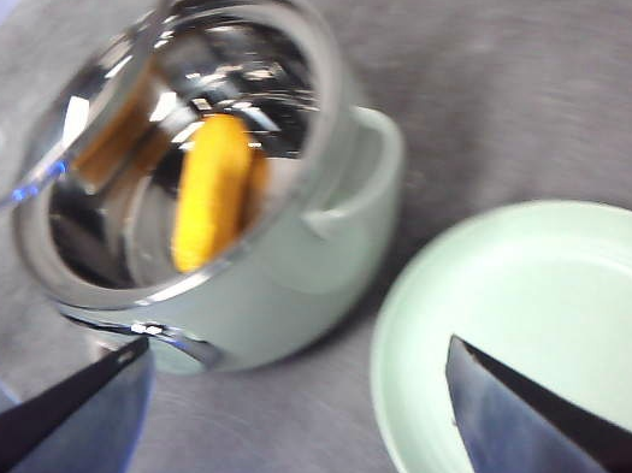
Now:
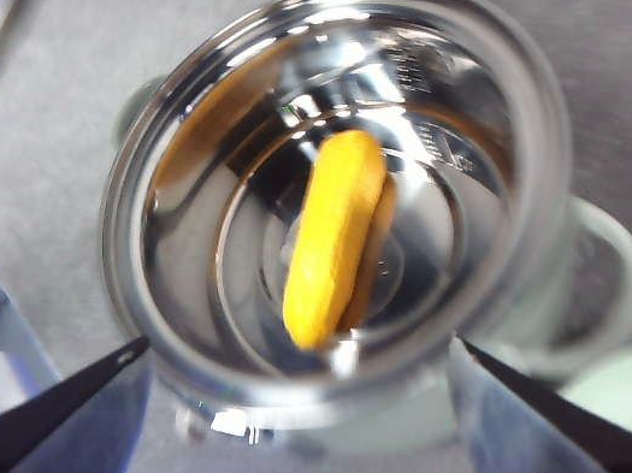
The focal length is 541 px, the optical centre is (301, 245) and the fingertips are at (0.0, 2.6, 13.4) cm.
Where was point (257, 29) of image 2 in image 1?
[122, 48]
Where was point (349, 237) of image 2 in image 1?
[223, 192]
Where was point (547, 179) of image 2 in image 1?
[332, 93]
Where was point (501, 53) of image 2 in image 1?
[296, 25]
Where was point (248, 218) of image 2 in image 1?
[152, 205]
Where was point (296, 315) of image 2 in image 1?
[185, 256]
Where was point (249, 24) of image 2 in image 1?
[115, 45]
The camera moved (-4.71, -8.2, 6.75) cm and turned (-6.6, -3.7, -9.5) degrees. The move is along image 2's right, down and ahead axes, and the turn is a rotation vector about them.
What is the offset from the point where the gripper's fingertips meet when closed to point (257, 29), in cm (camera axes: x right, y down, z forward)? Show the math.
In image 1: (122, 48)
Lens distortion: small
Without the rotation = (122, 48) rotated by (6.6, 3.7, 9.5) degrees = (193, -47)
Shift in y = -47 − 29 = -76 px
Pixels from centre = -47 − 245 = -292 px
Depth = (focal length × move down − pixels from centre × move ahead) ÷ shift = (541 × (-8.2) − (-292) × 6.75) ÷ (-76) = (-4436.2 − (-1971)) ÷ (-76) = -2465.2 ÷ (-76) = 32.4 cm
Right of the camera = (x − centre x) × depth ÷ focal length = (257 − 301) × 32.4 ÷ 541 = -2.6 cm
Down from the camera = (y − centre y) × depth ÷ focal length = (29 − 245) × 32.4 ÷ 541 = -12.9 cm
From the fingertips = (right, down, depth) − fingertips = (-2.6, -12.9, 32.4) − (0.0, 2.6, 13.4) = (-2.6, -15.5, 19.0) cm
Between the fingers? no
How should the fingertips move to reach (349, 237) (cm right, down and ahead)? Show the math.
In image 1: (223, 192)
Lens distortion: small
Without the rotation = (223, 192) rotated by (6.6, 3.7, 9.5) degrees = (272, 119)
Shift in y = 119 − 237 = -118 px
Pixels from centre = 119 − 245 = -126 px
Depth = (focal length × move down − pixels from centre × move ahead) ÷ shift = (541 × (-8.2) − (-126) × 6.75) ÷ (-118) = (-4436.2 − (-850.5)) ÷ (-118) = -3585.7 ÷ (-118) = 30.4 cm
Right of the camera = (x − centre x) × depth ÷ focal length = (349 − 301) × 30.4 ÷ 541 = 2.7 cm
Down from the camera = (y − centre y) × depth ÷ focal length = (237 − 245) × 30.4 ÷ 541 = -0.4 cm
From the fingertips = (right, down, depth) − fingertips = (2.7, -0.4, 30.4) − (0.0, 2.6, 13.4) = (2.7, -3.0, 17.0) cm
Between the fingers? no
